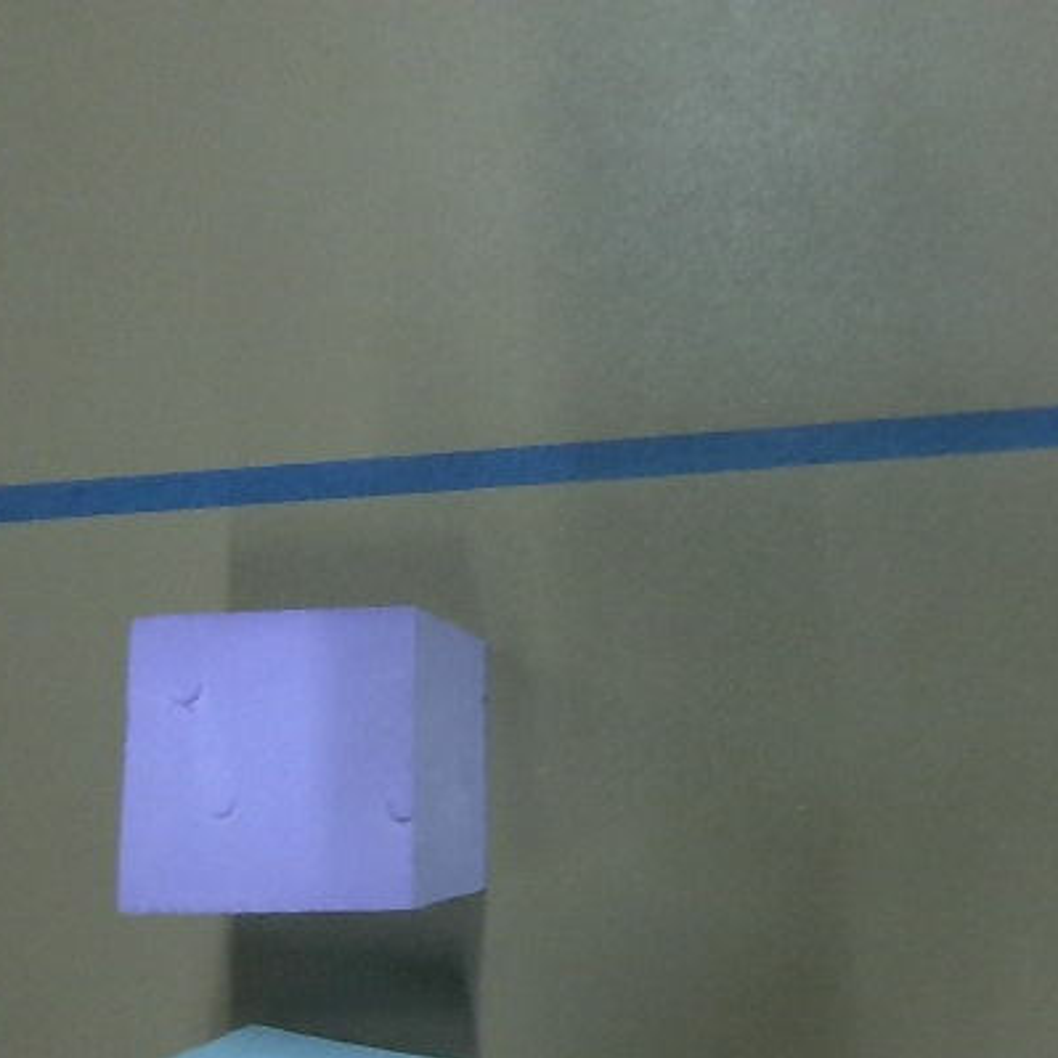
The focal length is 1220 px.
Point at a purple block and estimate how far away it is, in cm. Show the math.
Position in the image: (306, 743)
Endpoints: (125, 759), (483, 759)
Span in the image = 483 - 125 = 358 px
True span ≈ 7.9 cm
Depth = focal length × true span / span in the image = 1220 × 7.9 / 358 = 26.9 cm
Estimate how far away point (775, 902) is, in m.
0.29
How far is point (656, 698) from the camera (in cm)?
29.9
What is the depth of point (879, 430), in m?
0.30
